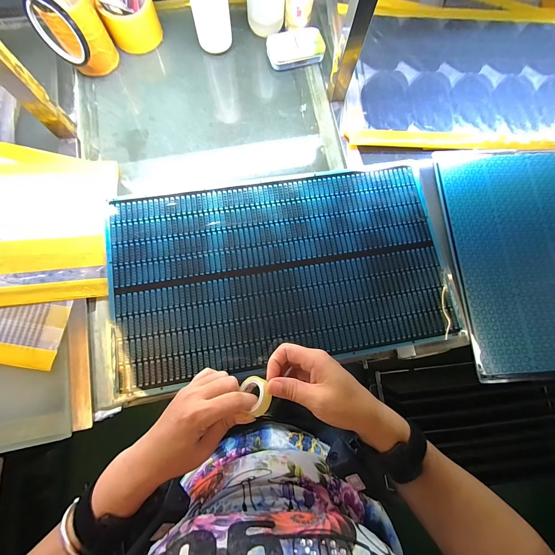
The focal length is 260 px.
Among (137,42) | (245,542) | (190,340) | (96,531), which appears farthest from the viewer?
(137,42)

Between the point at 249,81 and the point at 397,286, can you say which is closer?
the point at 397,286

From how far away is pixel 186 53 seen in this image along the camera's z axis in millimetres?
511

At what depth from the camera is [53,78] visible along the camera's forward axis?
18.70 inches

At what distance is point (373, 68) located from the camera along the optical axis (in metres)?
0.51

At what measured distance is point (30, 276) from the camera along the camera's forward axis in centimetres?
40.2

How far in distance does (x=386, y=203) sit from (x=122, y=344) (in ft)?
1.64

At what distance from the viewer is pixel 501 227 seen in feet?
1.52

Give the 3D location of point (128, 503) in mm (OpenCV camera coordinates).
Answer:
(-139, 210, 240)

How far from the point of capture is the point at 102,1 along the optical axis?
46.2 cm

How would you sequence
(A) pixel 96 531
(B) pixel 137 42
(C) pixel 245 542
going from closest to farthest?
(C) pixel 245 542
(A) pixel 96 531
(B) pixel 137 42

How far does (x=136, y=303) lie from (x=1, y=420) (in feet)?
0.79

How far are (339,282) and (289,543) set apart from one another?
0.32 m

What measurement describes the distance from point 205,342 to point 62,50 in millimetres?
561

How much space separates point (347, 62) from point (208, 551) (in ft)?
2.05

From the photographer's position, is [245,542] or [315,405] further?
[315,405]

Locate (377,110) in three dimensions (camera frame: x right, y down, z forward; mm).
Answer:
(191, -320, 494)

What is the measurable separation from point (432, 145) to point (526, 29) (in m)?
0.35

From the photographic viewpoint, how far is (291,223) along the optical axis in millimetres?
451

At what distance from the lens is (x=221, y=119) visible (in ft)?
1.60

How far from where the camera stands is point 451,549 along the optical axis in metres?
0.26

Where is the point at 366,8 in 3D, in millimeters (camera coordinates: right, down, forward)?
(126, -378, 365)

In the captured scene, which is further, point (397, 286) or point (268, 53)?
point (268, 53)
